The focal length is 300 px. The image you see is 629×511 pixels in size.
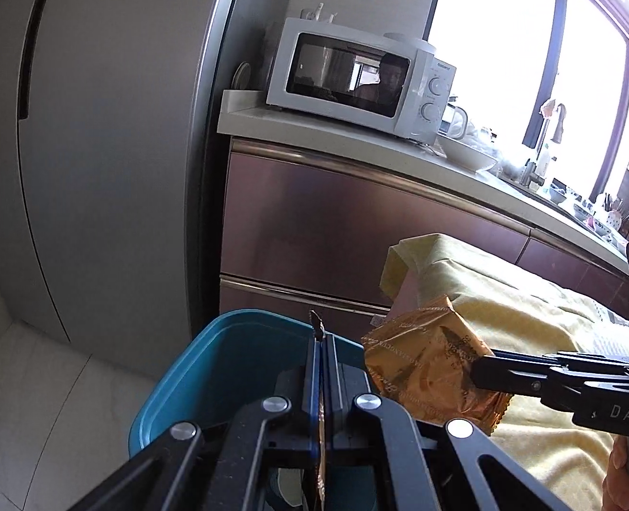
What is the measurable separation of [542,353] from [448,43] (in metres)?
1.245

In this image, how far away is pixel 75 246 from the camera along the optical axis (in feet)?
1.746

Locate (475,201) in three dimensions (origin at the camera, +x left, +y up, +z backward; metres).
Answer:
(-0.346, 0.121, -0.561)

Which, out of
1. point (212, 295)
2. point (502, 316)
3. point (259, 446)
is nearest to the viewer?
point (259, 446)

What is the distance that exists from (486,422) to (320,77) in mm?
734

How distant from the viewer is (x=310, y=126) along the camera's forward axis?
51.4 cm

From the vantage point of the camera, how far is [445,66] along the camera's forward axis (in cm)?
58.4

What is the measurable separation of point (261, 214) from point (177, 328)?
349 mm

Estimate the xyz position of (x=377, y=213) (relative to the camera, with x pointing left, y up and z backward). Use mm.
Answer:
(-126, 86, -583)

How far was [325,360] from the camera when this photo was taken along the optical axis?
10.5cm

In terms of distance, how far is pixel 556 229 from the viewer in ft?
1.882

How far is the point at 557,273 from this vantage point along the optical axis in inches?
25.10

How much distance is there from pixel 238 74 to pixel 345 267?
0.484 m

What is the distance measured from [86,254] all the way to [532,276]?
35.98 inches

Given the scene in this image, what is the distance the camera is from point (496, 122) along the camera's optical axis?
1.053 m

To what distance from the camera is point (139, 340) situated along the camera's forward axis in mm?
682

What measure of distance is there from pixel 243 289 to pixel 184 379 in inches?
19.26

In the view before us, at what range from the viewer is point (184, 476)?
0.048 metres

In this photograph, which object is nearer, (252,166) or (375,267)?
(252,166)

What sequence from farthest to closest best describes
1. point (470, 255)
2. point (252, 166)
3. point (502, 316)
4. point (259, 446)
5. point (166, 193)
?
point (252, 166)
point (166, 193)
point (470, 255)
point (502, 316)
point (259, 446)

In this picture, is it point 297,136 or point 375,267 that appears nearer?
point 297,136

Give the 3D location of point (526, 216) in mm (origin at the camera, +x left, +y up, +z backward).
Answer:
(-502, 100, -563)
